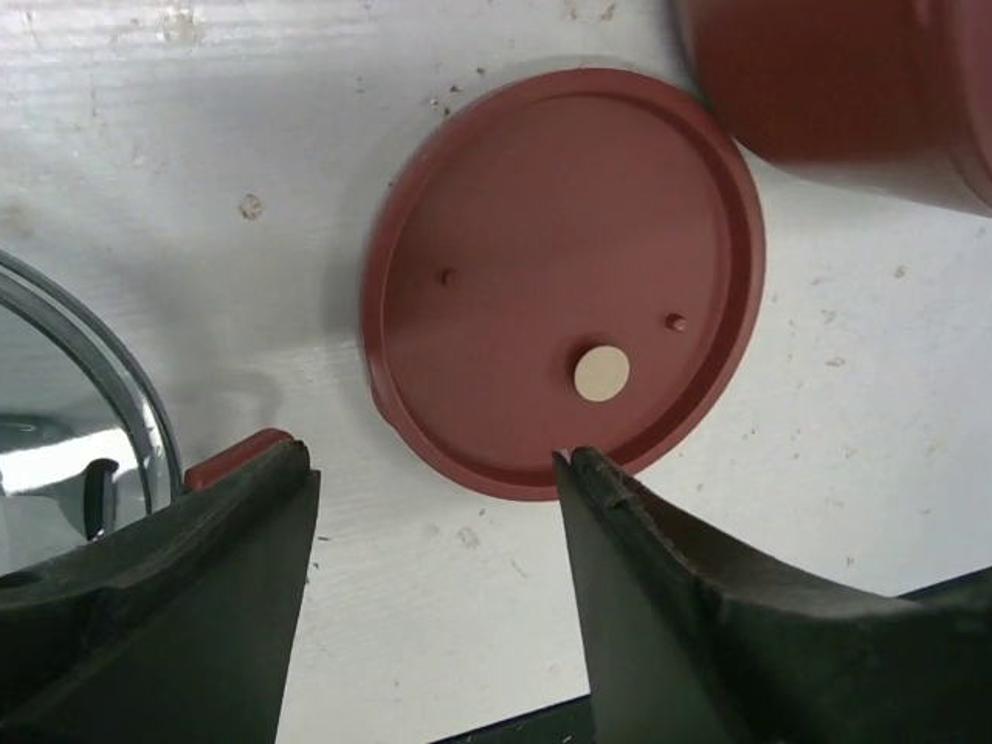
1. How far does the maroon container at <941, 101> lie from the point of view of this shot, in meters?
about 0.13 m
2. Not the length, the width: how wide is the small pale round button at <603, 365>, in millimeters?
about 21 mm
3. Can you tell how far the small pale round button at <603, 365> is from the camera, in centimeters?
about 24 cm
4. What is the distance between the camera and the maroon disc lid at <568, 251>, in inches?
about 9 in
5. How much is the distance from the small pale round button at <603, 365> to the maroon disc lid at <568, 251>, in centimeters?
about 4 cm
